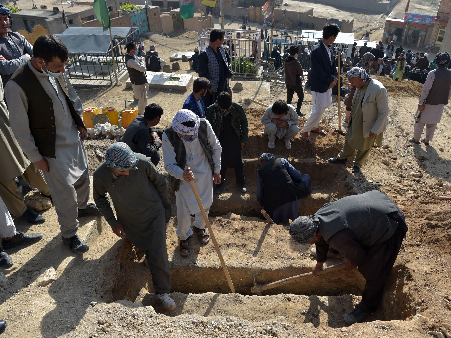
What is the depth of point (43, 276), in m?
2.94
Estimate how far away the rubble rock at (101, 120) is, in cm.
616.8
